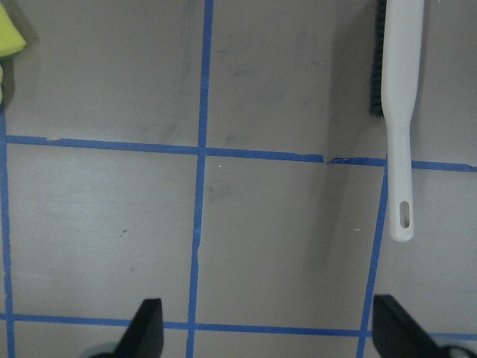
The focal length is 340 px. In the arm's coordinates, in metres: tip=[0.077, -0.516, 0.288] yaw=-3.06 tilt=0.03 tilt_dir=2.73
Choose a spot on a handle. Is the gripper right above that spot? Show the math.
Handle: at (399, 205)
Going straight down, the gripper lands at: (245, 201)
Error right in the picture ≈ 0.165 m
Error up in the picture ≈ 0.006 m
Picture right, in the arm's axes = (cos(yaw), sin(yaw)) = (cos(-3.06), sin(-3.06)) = (-0.997, -0.082)
Picture up, in the arm's axes = (-sin(yaw), cos(yaw)) = (0.082, -0.997)
Move = error right × picture right + error up × picture up = 0.165 × (-0.997, -0.082) + 0.006 × (0.082, -0.997) = (-0.164, -0.020) m
New position = tip + move = (0.077, -0.516) + (-0.164, -0.020) = (-0.087, -0.536) m
Distance to move = √((-0.164)² + (-0.020)²) = 0.165 m
Lined up (within 0.02 m)? 0.165 ≥ 0.02, so no
